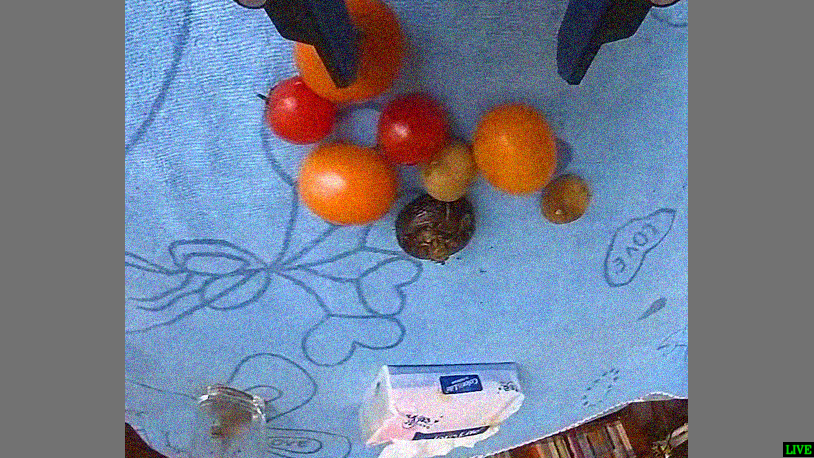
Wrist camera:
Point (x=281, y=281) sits 24.0 centimetres from the camera.
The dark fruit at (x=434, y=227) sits 19.9 centimetres from the camera.
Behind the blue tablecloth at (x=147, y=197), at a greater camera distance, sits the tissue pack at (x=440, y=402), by 13.2 centimetres.
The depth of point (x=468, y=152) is 18.2 centimetres.
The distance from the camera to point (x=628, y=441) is 170.1 centimetres.
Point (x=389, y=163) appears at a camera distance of 17.5 centimetres.
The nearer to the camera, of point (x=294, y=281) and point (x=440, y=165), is point (x=440, y=165).
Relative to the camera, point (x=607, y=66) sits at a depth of 17.2 centimetres.
